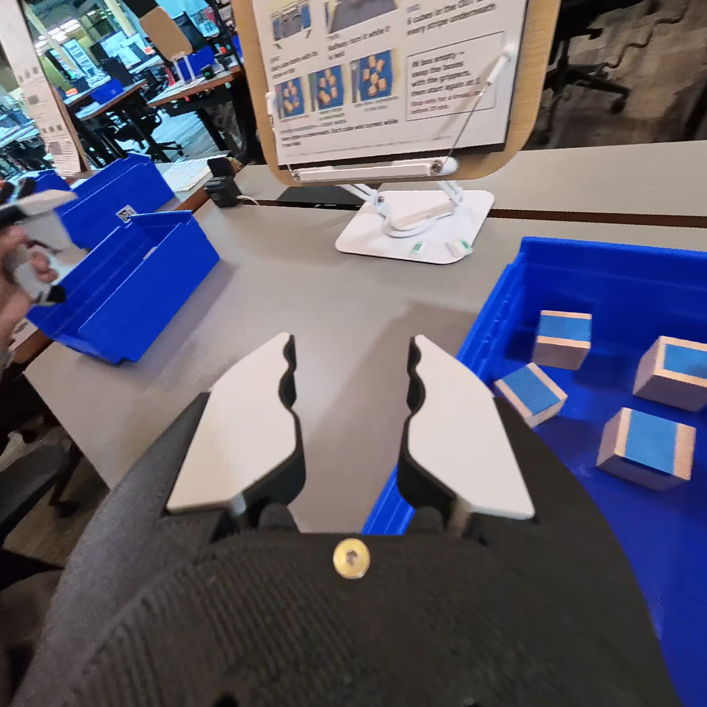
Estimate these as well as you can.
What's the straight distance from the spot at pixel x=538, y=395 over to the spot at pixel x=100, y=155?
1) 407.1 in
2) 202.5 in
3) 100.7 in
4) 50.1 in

2)

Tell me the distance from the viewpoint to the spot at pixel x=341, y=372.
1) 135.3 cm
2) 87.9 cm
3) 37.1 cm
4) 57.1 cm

3)

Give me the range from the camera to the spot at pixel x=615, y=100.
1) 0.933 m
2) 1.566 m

2)

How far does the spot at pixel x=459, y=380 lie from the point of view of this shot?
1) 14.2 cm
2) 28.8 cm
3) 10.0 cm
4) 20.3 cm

3)

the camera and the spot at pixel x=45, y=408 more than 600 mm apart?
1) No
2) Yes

2)

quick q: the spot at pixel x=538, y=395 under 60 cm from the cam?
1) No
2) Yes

2)

